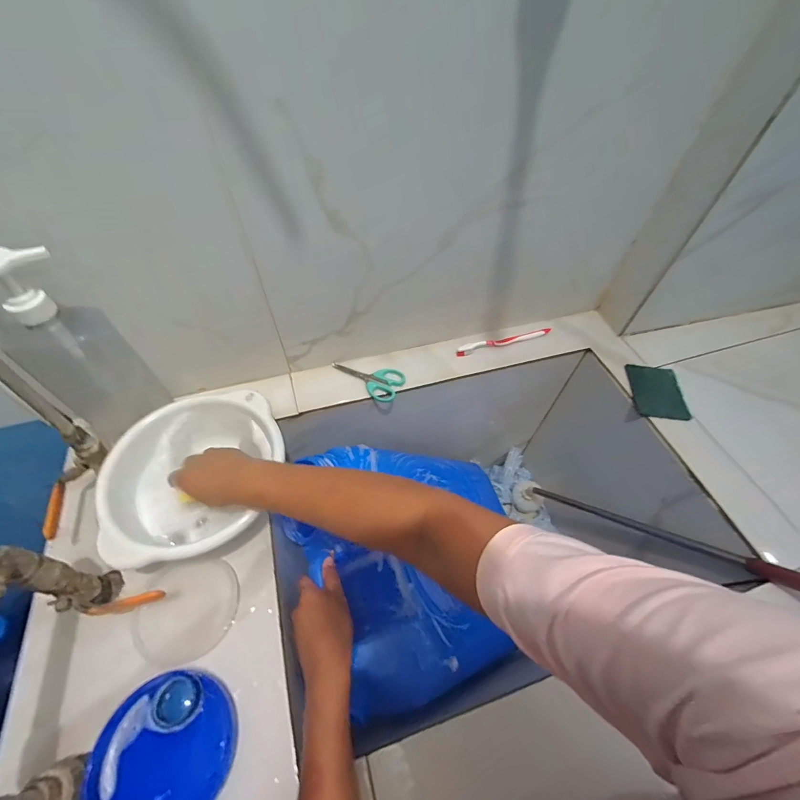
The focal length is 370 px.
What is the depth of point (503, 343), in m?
0.657
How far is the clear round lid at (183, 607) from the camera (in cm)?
42.0
